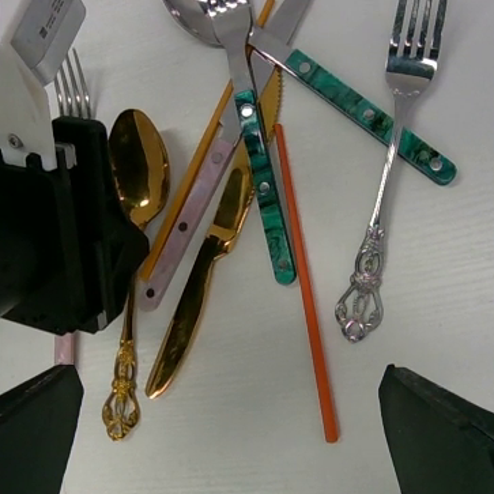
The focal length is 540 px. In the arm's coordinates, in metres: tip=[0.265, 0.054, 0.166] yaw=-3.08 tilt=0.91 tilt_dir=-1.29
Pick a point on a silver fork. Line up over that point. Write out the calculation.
Silver fork: pixel (411, 66)
Where the gripper would land: (309, 344)
Error right in the image ~ 0.057 m
Error up in the image ~ 0.149 m
Image right, in the arm's axes = (cos(yaw), sin(yaw)) = (cos(-3.08), sin(-3.08)) = (-0.998, -0.062)
Image up, in the arm's axes = (-sin(yaw), cos(yaw)) = (0.062, -0.998)
Move = error right * image right + error up * image up = 0.057 * (-0.998, -0.062) + 0.149 * (0.062, -0.998) = (-0.048, -0.152) m
Target = tip + move = (0.265, 0.054) + (-0.048, -0.152) = (0.217, -0.098) m
Length of the move = sqrt((-0.048)**2 + (-0.152)**2) = 0.159 m
Lined up before moving (within 0.02 m)? 0.159 >= 0.02, so no
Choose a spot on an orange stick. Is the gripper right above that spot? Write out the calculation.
Orange stick: pixel (323, 383)
Where the gripper would land: (309, 344)
Error right in the image ~ 0.008 m
Error up in the image ~ -0.023 m
Image right, in the arm's axes = (cos(yaw), sin(yaw)) = (cos(-3.08), sin(-3.08)) = (-0.998, -0.062)
Image up, in the arm's axes = (-sin(yaw), cos(yaw)) = (0.062, -0.998)
Move = error right * image right + error up * image up = 0.008 * (-0.998, -0.062) + (-0.023) * (0.062, -0.998) = (-0.009, 0.022) m
Target = tip + move = (0.265, 0.054) + (-0.009, 0.022) = (0.256, 0.076) m
Length of the move = sqrt((-0.009)**2 + 0.022**2) = 0.024 m
Lined up (within 0.02 m)? 0.024 >= 0.02, so no
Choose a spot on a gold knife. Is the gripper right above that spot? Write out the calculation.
Gold knife: pixel (236, 199)
Where the gripper would land: (309, 344)
Error right in the image ~ -0.042 m
Error up in the image ~ 0.085 m
Image right, in the arm's axes = (cos(yaw), sin(yaw)) = (cos(-3.08), sin(-3.08)) = (-0.998, -0.062)
Image up, in the arm's axes = (-sin(yaw), cos(yaw)) = (0.062, -0.998)
Move = error right * image right + error up * image up = -0.042 * (-0.998, -0.062) + 0.085 * (0.062, -0.998) = (0.047, -0.082) m
Target = tip + move = (0.265, 0.054) + (0.047, -0.082) = (0.312, -0.028) m
Length of the move = sqrt(0.047**2 + (-0.082)**2) = 0.095 m
Lined up (within 0.02 m)? 0.095 >= 0.02, so no
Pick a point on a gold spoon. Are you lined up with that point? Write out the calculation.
Gold spoon: pixel (139, 155)
Where the gripper would land: (309, 344)
Error right in the image ~ -0.093 m
Error up in the image ~ 0.109 m
Image right, in the arm's axes = (cos(yaw), sin(yaw)) = (cos(-3.08), sin(-3.08)) = (-0.998, -0.062)
Image up, in the arm's axes = (-sin(yaw), cos(yaw)) = (0.062, -0.998)
Move = error right * image right + error up * image up = -0.093 * (-0.998, -0.062) + 0.109 * (0.062, -0.998) = (0.100, -0.103) m
Target = tip + move = (0.265, 0.054) + (0.100, -0.103) = (0.365, -0.049) m
Length of the move = sqrt(0.100**2 + (-0.103)**2) = 0.144 m
Lined up (within 0.02 m)? 0.144 >= 0.02, so no
